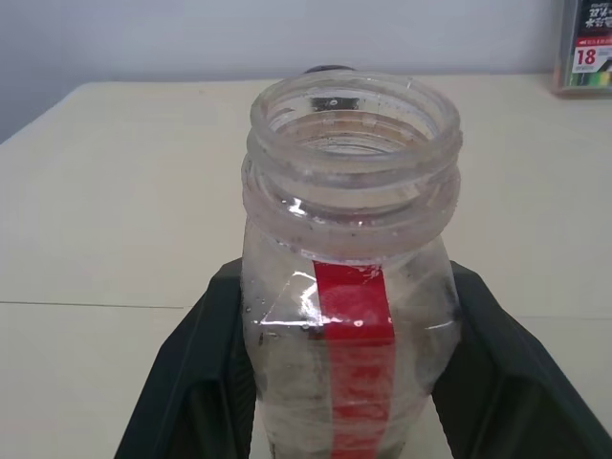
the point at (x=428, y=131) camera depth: 7.0 cm
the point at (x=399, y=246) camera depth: 6.2 cm
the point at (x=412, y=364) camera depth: 6.3 cm
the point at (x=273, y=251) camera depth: 6.5 cm
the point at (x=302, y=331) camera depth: 6.0 cm
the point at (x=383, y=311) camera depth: 6.0 cm
